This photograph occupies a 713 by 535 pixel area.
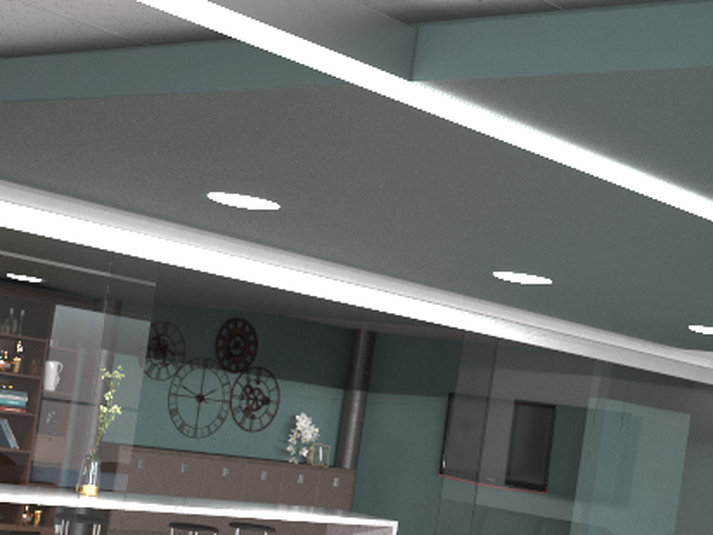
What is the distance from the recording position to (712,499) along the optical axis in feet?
32.1

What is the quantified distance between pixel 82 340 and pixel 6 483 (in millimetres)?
650

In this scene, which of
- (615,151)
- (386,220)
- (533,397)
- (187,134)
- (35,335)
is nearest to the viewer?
(615,151)

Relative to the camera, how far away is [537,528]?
843cm

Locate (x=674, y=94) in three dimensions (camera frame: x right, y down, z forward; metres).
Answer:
(0.59, -0.32, 2.87)

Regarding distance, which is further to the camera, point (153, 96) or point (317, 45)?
point (153, 96)

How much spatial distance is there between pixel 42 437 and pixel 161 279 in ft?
12.3

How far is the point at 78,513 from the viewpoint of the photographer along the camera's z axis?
245 inches

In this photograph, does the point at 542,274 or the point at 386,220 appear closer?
the point at 386,220

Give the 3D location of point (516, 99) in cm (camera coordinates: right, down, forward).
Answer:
(32, -33, 312)

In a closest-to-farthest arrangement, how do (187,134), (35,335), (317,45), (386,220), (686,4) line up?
(686,4)
(317,45)
(187,134)
(386,220)
(35,335)

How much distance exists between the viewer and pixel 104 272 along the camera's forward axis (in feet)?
20.6

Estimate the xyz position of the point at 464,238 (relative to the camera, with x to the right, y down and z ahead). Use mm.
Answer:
(382, -102, 5435)

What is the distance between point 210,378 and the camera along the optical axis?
47.2 feet

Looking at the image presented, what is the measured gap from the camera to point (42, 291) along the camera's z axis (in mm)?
6069

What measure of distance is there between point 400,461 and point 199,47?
11.9m

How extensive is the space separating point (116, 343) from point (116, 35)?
2689 millimetres

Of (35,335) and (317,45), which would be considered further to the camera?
(35,335)

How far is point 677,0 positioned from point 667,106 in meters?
0.31

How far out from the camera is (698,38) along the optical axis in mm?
2656

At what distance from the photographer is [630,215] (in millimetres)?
4366

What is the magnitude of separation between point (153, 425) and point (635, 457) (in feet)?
19.5

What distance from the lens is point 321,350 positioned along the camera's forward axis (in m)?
15.4
